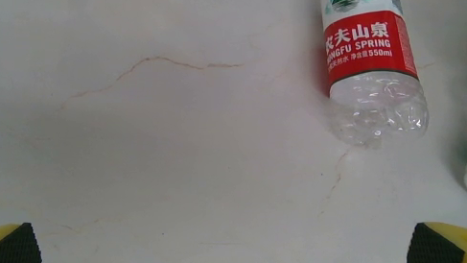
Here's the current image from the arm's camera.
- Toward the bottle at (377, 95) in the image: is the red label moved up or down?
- Down
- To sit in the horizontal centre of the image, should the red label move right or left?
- Left
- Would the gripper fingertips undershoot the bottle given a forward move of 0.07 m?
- Yep
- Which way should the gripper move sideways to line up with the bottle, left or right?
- Right
